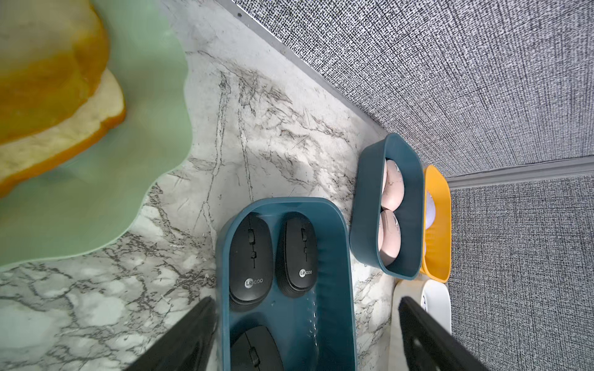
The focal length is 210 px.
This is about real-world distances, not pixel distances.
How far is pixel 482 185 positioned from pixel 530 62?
0.468 m

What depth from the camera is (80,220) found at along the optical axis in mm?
139

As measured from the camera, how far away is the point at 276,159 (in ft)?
0.949

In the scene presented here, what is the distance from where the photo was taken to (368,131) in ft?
1.447

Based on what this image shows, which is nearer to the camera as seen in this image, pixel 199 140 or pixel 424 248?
pixel 199 140

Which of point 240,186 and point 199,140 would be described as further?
point 240,186

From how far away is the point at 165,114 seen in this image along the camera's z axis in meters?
0.170

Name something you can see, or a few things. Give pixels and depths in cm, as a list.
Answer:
- dark teal box (334, 289): 27.4 cm

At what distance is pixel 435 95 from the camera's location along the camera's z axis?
418 millimetres

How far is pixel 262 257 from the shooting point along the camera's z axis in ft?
0.745

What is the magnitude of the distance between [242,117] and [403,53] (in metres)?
0.287

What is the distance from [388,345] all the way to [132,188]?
492 millimetres

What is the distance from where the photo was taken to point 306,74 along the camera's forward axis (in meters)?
0.362

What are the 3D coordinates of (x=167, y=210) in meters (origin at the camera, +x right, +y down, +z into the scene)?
(-0.133, 0.019, 0.203)

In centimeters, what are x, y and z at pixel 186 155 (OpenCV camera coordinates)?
(-9.3, -2.5, 16.5)

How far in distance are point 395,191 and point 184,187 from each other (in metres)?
0.374

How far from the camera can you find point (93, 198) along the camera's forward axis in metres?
0.155

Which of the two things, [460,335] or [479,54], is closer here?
[479,54]
